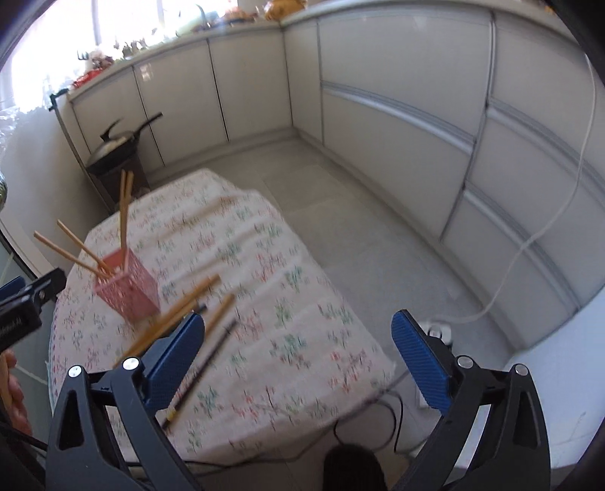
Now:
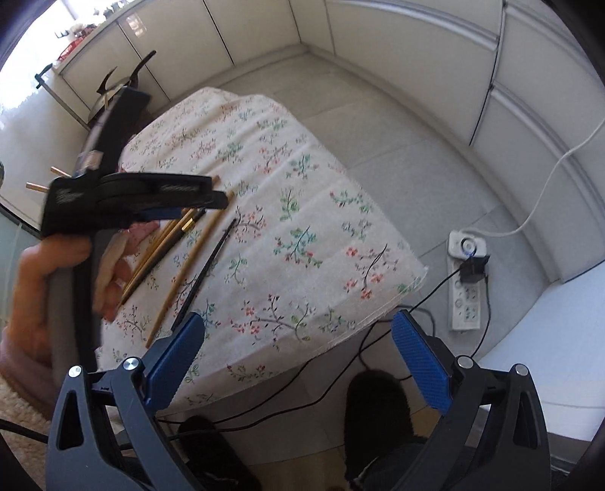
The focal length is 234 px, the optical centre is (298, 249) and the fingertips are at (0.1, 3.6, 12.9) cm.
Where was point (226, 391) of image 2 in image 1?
[226, 460]
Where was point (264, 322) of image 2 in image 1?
[262, 409]
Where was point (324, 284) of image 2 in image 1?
[313, 381]
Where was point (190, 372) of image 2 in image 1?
[193, 444]
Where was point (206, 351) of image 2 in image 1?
[208, 427]
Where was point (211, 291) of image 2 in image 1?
[213, 380]
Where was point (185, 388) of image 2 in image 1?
[187, 455]
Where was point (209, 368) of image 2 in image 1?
[211, 442]
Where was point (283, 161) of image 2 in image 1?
[278, 271]
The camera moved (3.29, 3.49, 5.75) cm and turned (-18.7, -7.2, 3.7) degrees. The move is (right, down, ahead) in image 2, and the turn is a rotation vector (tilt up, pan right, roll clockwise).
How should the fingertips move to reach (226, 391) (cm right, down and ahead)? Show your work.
In image 1: (226, 460)
Lens distortion: too large to triangulate
Depth ~ 21.2 cm
Right of the camera ~ -7.9 cm
Down from the camera ~ 15.5 cm
From the fingertips = (right, down, depth) - fingertips = (-7.9, 15.5, 21.2) - (0.1, 3.6, 12.9) = (-8.0, 11.9, 8.3) cm
Is that point where the fingertips would close? no
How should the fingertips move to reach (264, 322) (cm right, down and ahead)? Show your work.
In image 1: (262, 409)
Lens distortion: too large to triangulate
Depth ~ 22.2 cm
Right of the camera ~ -3.3 cm
Down from the camera ~ 7.2 cm
From the fingertips = (right, down, depth) - fingertips = (-3.3, 7.2, 22.2) - (0.1, 3.6, 12.9) = (-3.4, 3.6, 9.3) cm
Is that point where the fingertips would close? no
